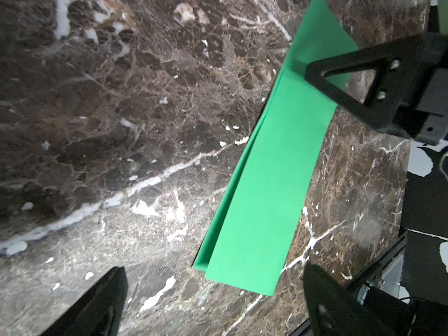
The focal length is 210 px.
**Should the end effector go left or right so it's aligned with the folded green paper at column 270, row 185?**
right

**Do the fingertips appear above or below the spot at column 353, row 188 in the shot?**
below

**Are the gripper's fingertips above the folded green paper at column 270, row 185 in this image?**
no

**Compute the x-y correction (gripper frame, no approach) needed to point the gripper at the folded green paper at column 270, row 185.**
62 millimetres to the right / 36 millimetres down

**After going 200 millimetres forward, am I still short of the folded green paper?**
no

